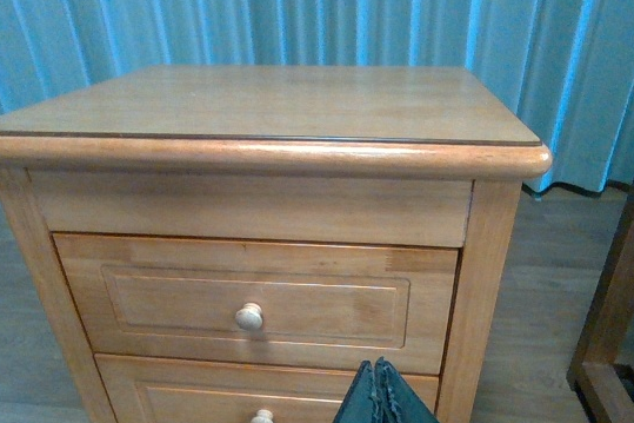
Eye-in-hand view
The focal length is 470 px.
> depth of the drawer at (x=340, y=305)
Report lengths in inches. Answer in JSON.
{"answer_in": 17.1}
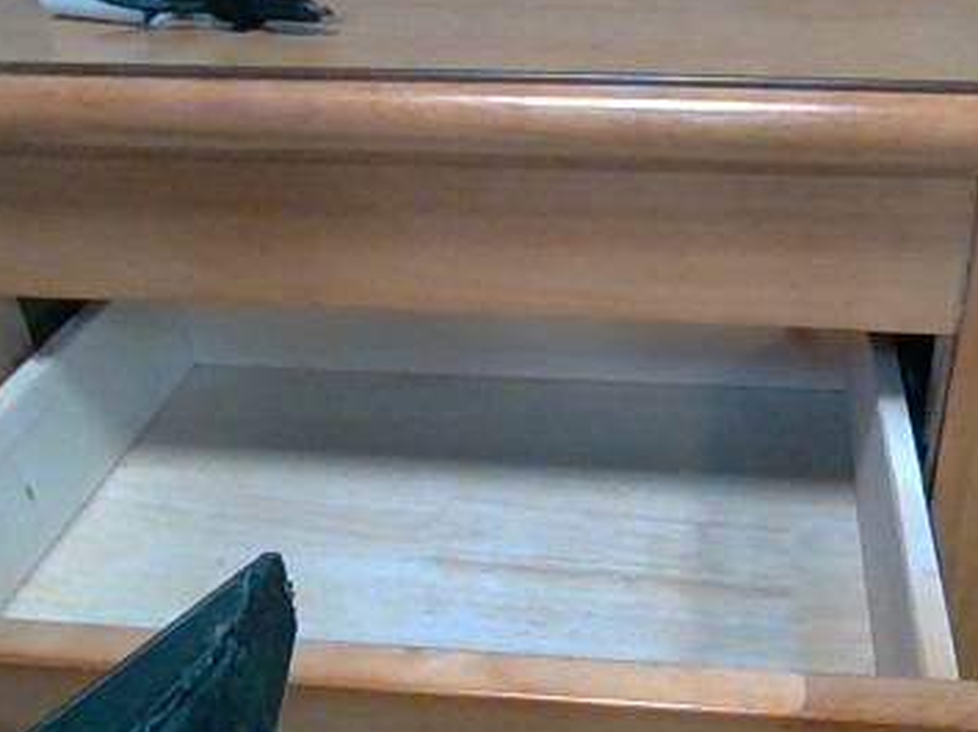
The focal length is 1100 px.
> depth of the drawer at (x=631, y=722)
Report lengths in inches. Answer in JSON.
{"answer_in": 10.1}
